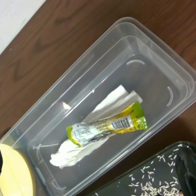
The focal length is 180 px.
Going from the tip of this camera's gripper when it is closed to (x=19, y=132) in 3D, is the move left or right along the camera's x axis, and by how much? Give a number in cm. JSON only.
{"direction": "left", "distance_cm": 14.5}

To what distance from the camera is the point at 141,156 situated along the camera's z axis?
0.971 ft

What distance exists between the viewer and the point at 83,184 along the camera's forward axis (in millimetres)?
325

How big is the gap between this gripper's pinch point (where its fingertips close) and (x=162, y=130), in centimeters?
22.2

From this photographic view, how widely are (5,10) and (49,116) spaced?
0.808 feet

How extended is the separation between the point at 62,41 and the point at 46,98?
5.49 inches

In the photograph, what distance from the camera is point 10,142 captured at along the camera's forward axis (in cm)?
34.6

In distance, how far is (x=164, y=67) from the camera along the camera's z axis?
0.971 feet

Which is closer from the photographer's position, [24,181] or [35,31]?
[24,181]

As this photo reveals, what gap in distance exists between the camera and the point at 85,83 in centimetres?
33.8

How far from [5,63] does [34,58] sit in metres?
0.092

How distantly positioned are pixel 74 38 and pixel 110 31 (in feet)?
0.359

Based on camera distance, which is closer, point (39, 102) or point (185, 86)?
point (185, 86)

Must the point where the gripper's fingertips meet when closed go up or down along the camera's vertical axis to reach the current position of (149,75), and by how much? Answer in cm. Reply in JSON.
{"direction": "up", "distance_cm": 7.3}

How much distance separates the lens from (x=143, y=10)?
31.8cm

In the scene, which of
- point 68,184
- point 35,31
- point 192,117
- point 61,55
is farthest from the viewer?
point 35,31

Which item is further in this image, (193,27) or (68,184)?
(68,184)

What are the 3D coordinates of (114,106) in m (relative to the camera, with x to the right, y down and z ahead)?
(0.027, 0.014, 0.292)

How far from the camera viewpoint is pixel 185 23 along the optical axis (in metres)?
0.291

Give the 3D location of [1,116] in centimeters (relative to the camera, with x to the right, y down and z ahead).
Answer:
(-23.7, 4.5, 41.9)

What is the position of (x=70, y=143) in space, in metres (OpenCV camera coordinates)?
(-0.050, 0.081, 0.311)

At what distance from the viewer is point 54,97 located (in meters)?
0.320

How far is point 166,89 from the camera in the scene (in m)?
0.291

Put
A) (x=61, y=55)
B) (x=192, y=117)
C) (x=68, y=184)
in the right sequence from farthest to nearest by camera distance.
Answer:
(x=61, y=55) > (x=68, y=184) > (x=192, y=117)

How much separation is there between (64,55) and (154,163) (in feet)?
0.866

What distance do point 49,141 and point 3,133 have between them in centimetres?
13.5

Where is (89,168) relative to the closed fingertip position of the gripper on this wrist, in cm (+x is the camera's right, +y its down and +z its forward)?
(-1.0, 9.7, 23.3)
